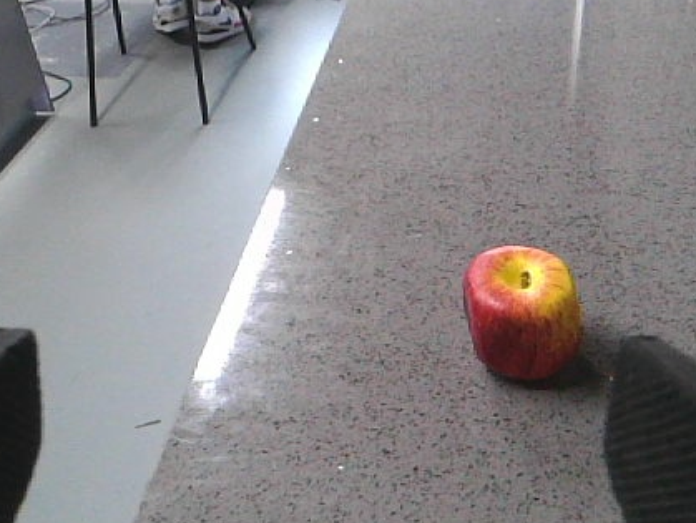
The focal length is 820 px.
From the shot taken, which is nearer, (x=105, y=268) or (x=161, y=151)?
(x=105, y=268)

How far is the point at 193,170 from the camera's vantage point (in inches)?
86.52

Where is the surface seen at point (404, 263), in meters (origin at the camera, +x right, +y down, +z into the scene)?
(0.040, 0.001, 0.584)

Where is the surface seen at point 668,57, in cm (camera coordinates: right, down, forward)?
(31.0, -19.8, 78.6)

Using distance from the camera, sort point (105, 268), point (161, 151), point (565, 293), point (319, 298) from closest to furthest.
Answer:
point (565, 293)
point (319, 298)
point (105, 268)
point (161, 151)

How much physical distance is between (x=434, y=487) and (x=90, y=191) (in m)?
1.886

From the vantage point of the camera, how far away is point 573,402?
1.575ft

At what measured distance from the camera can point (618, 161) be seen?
25.91 inches

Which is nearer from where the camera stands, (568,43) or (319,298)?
(319,298)

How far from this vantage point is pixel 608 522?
0.423m

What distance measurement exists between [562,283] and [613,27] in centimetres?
48.8

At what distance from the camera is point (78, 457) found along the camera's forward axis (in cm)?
152.3

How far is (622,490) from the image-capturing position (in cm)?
12.0

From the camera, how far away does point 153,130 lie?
2370mm

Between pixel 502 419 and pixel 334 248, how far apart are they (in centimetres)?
18.8

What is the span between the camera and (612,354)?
1.658 ft

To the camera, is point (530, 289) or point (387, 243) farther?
point (387, 243)

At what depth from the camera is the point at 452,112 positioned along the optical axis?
2.425 ft

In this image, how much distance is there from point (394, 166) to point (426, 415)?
0.260 meters

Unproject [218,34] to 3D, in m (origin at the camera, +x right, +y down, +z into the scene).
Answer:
(-0.444, -0.783, 2.757)

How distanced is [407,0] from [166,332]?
1.023 metres

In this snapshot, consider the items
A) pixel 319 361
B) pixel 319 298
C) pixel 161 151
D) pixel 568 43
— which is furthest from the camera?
pixel 161 151

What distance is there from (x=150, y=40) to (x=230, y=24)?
1.010 ft
